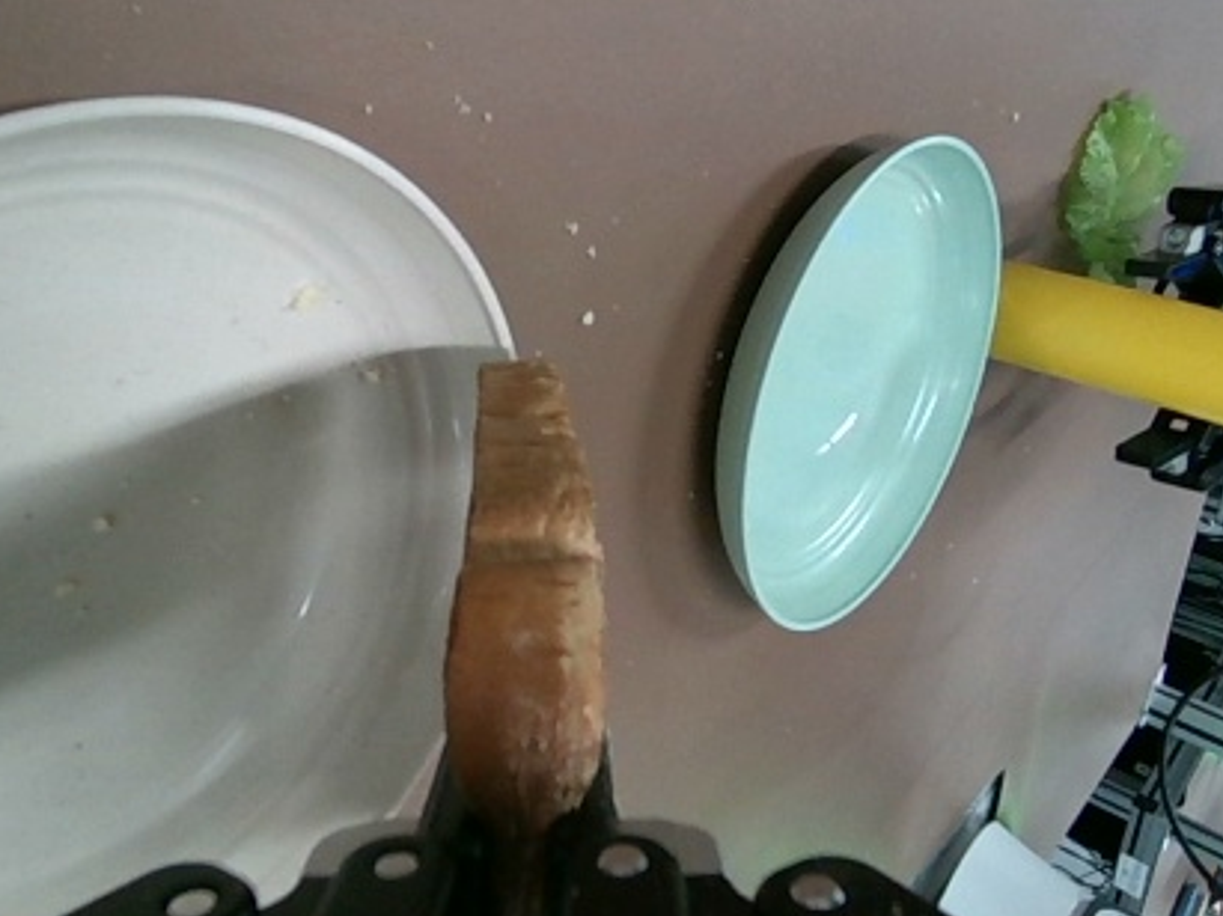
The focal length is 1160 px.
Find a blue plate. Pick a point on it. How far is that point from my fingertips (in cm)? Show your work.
Where the fingertips would meet: at (529, 772), depth ~ 16.4 cm
Blue plate: at (861, 355), depth ~ 47.8 cm
Ahead = object depth - fingertip depth = 47.8 - 16.4 = 31.4 cm
Right of the fingertips ~ 11.8 cm
Down from the fingertips ~ -5.5 cm
Total distance = sqrt(ahead**2 + right**2 + down**2) = sqrt(31.4**2 + 11.8**2 + (-5.5)**2) = 34.0 cm
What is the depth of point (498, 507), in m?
0.159
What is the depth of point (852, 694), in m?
0.599
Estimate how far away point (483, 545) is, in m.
0.151
